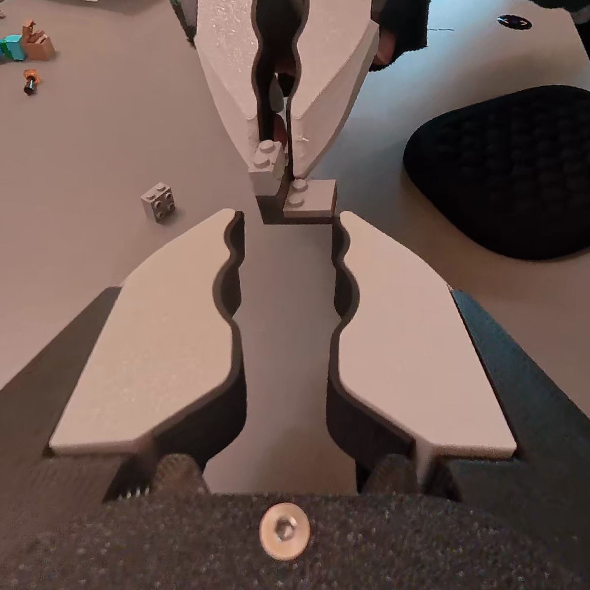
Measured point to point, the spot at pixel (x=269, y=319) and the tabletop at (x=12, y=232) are 0.15 m apart.
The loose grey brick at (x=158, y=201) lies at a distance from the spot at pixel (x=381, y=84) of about 0.22 m.
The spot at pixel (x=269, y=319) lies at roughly 0.21 m from the camera.
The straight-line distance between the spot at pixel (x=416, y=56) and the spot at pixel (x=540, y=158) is 0.17 m.
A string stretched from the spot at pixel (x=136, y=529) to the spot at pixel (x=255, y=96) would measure 0.12 m.
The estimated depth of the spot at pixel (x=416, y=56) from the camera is 0.36 m.
